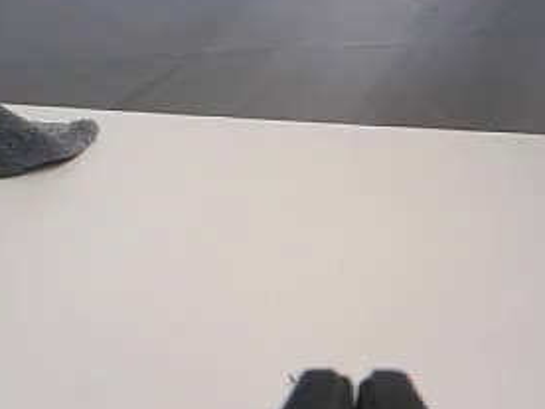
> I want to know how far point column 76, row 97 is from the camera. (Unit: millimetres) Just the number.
1188
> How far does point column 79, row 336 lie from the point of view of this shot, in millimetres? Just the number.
468
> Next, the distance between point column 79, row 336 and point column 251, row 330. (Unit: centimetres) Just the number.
8.1
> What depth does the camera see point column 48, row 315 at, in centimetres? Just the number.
48.1
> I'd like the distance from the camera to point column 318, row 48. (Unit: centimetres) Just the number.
113.7
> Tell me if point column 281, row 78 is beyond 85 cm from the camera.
yes
